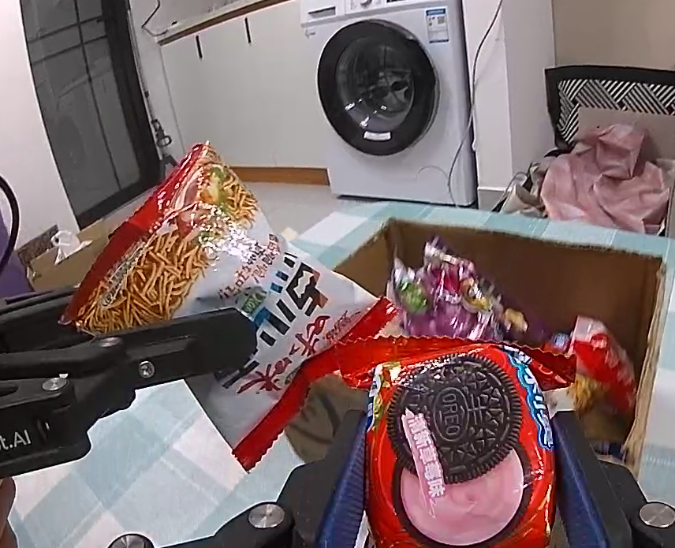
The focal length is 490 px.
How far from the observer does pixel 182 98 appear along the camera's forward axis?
269.8 cm

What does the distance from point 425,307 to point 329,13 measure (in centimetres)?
176.8

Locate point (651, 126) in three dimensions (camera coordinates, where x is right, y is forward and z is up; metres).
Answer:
(1.262, 1.639, 0.651)

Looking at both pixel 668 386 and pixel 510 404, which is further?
pixel 668 386

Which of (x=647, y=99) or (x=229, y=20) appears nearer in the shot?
(x=647, y=99)

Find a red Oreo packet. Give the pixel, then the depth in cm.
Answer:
[457,471], 9.4 cm

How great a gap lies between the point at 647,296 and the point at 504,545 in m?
0.235

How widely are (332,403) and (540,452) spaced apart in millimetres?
148

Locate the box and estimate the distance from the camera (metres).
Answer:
(654, 329), 0.194 metres

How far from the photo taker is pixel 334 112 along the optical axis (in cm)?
190.1

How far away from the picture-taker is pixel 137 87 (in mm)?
2623

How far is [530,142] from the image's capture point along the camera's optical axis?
1.762 meters

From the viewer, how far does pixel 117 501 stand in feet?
1.066

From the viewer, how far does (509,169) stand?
1.675 meters

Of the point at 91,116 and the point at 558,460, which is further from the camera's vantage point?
the point at 91,116

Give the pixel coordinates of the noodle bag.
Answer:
(177, 266)

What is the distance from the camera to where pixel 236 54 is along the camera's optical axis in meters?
2.242

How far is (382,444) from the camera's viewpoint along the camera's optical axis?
0.101 meters

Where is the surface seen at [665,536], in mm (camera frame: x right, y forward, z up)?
(50, 56, -43)

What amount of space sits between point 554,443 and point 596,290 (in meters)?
0.222
